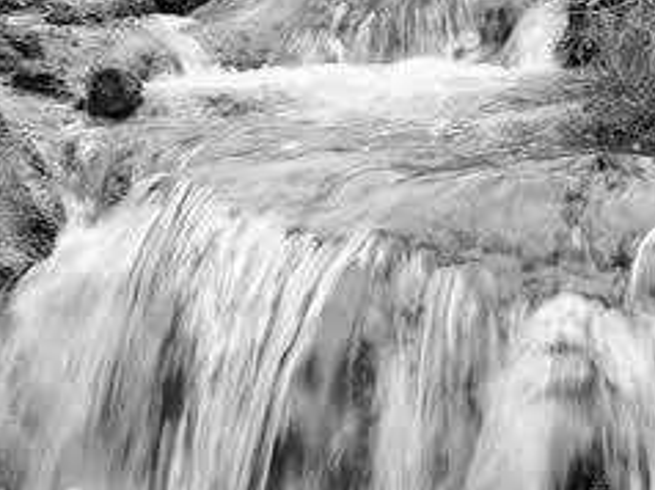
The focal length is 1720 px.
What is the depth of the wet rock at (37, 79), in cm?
600.8
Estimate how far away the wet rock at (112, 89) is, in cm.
585.9
